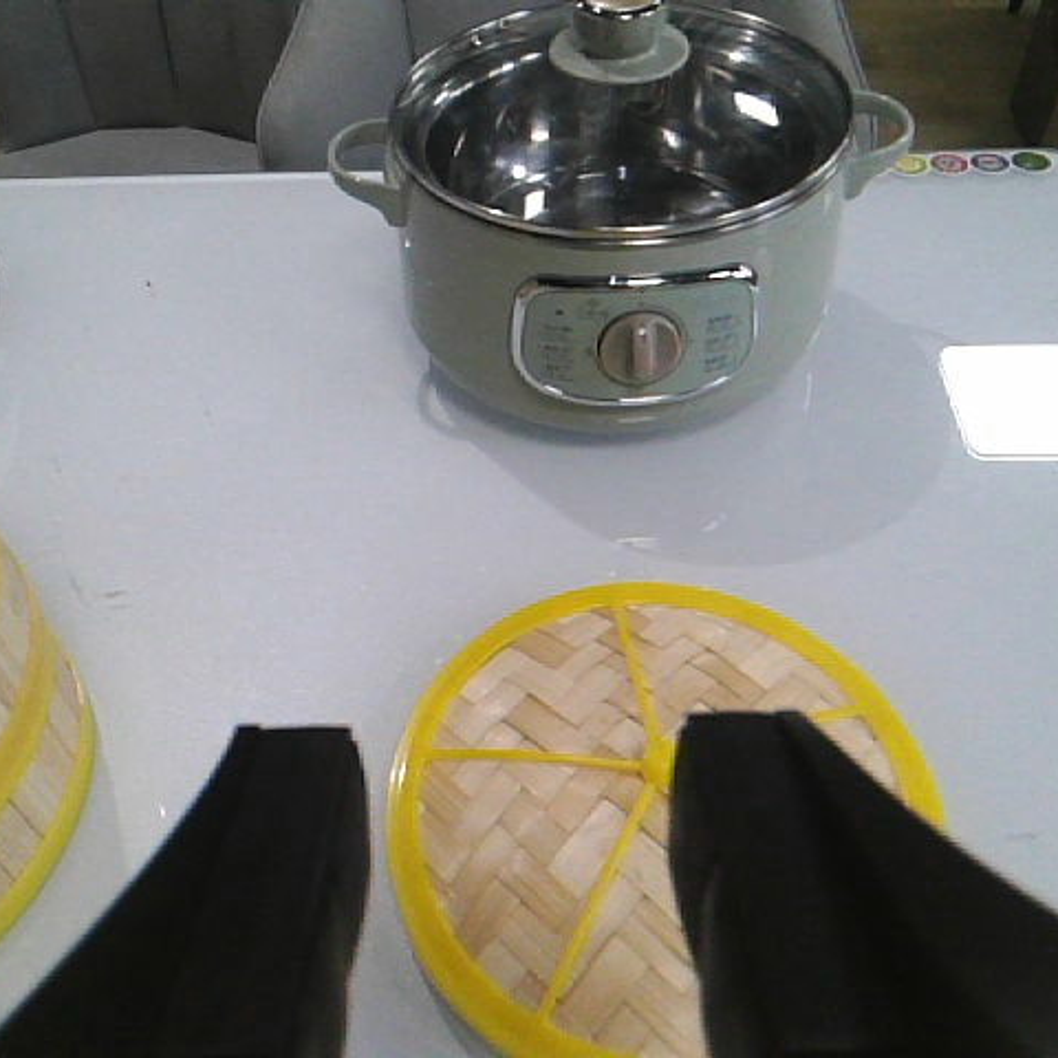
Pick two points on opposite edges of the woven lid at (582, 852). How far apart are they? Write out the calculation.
Actual size ≈ 22.0 cm
Endpoints: (441, 993), (806, 631)
Size in pixels = √((806 − 441)² + (993 − 631)²) = 514 px
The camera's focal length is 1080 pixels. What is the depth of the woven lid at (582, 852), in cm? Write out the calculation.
Distance from the camera = focal length × actual size / size in pixels = 1080 × 22.0 / 514 = 46.2 cm
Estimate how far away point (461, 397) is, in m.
0.64
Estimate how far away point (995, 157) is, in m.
0.79
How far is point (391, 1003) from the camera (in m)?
0.41
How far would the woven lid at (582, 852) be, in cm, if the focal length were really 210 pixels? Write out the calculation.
Distance from the camera = focal length × actual size / size in pixels = 210 × 22.0 / 514 = 9.0 cm
